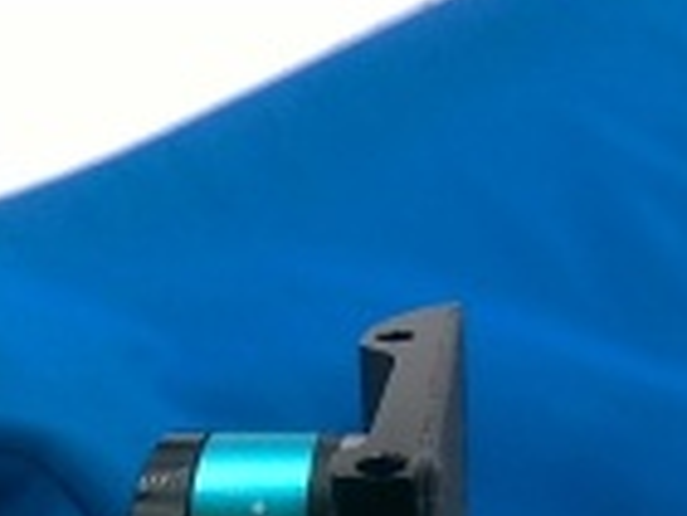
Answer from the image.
> Can you tell me which is farther away, the surface at x=265, y=236 or the surface at x=280, y=26?
The surface at x=280, y=26.
> In this picture, how far from the camera is the surface at x=197, y=372? A rough figure will do.
0.15 m.
> How much distance separates the camera from the surface at x=324, y=367? A rough figure will do.
0.16 m.
> The surface at x=41, y=313 from the surface at x=280, y=26, distance? A rough figure will do.
0.08 m.
> How far is the surface at x=338, y=275 from where the picture was taken? A rough figure will do.
0.17 m.
